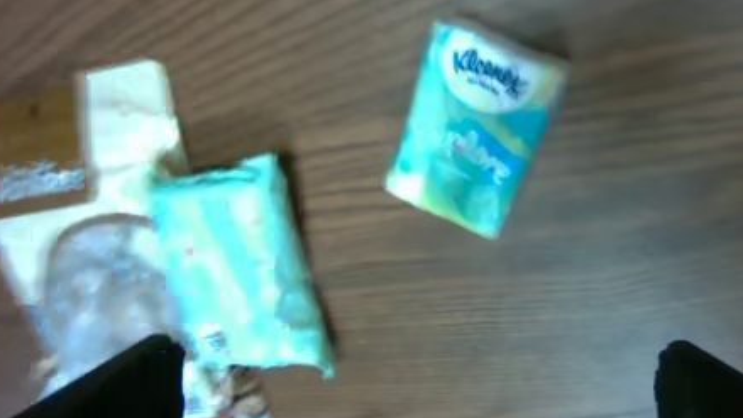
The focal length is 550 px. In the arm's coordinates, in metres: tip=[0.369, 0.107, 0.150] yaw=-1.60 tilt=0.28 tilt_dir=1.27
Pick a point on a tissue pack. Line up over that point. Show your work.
Tissue pack: pixel (474, 129)
Going straight down, the gripper lands at: (520, 149)
Error right in the picture ≈ -0.018 m
Error up in the picture ≈ 0.006 m
Picture right, in the arm's axes = (cos(yaw), sin(yaw)) = (cos(-1.60), sin(-1.60)) = (-0.029, -1.000)
Picture up, in the arm's axes = (-sin(yaw), cos(yaw)) = (1.000, -0.029)
Move = error right * picture right + error up * picture up = -0.018 * (-0.029, -1.000) + 0.006 * (1.000, -0.029) = (0.007, 0.018) m
Goal = tip + move = (0.369, 0.107) + (0.007, 0.018) = (0.376, 0.125) m
Distance to move = sqrt(0.007^2 + 0.018^2) = 0.019 m
Lined up before the move (within 0.02 m)? 0.019 < 0.02, so yes
